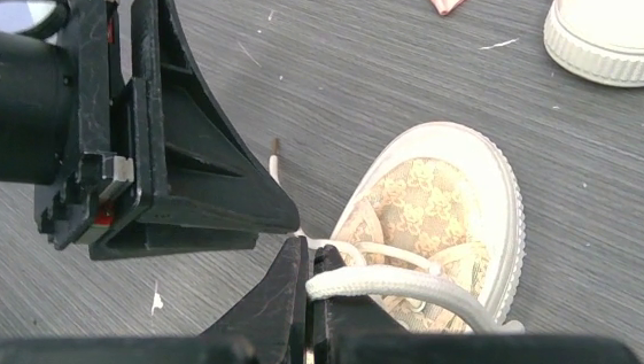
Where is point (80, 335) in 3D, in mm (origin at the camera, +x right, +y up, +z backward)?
(-172, -110, -349)

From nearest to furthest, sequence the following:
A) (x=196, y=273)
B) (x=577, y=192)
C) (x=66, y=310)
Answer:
(x=577, y=192)
(x=196, y=273)
(x=66, y=310)

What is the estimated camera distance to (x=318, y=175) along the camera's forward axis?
1.117 ft

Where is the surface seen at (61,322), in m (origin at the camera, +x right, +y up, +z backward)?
(-0.191, -0.103, -0.359)

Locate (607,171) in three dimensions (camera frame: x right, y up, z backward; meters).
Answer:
(0.163, 0.006, -0.281)

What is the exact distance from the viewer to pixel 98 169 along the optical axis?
0.538 ft

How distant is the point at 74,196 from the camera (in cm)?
17.7

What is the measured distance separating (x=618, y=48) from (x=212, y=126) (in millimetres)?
219

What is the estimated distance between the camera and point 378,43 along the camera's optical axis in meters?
0.37

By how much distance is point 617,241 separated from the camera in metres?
0.26

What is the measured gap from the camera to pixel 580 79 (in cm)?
30.8

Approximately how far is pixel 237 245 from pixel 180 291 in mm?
106

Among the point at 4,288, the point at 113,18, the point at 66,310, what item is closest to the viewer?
the point at 113,18

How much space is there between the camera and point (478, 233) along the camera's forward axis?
0.24 m

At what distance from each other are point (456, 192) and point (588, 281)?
87 millimetres

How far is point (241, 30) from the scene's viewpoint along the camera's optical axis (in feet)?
1.38

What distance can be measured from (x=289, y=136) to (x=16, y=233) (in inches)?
9.76

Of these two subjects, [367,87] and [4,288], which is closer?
[367,87]

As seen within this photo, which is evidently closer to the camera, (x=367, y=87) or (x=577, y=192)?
(x=577, y=192)

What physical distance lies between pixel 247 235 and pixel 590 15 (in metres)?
0.22

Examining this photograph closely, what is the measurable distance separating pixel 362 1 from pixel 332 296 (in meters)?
0.34

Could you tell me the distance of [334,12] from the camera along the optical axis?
0.40 metres

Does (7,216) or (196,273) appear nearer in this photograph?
(196,273)
